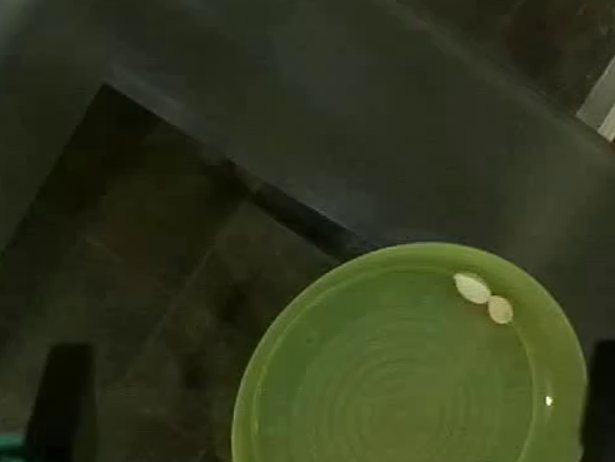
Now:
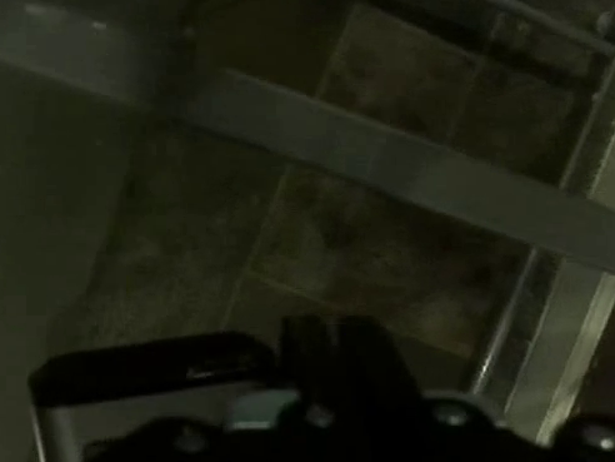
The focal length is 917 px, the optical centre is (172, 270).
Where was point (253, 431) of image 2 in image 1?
on the gripper
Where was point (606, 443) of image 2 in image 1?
on the gripper
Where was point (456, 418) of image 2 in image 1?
on the gripper
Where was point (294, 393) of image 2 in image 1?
on the gripper
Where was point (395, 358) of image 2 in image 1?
on the gripper
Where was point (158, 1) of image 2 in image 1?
out of view
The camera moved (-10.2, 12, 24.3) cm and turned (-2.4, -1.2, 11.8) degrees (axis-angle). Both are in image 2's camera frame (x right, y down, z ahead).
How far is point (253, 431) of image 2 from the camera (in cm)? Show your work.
Same point in image 1: it moves with the camera, so can't triangulate
Depth by eye ≈ 13.2 cm
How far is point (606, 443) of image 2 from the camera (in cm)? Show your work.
Same point in image 1: it moves with the camera, so can't triangulate
Depth by eye ≈ 11.8 cm
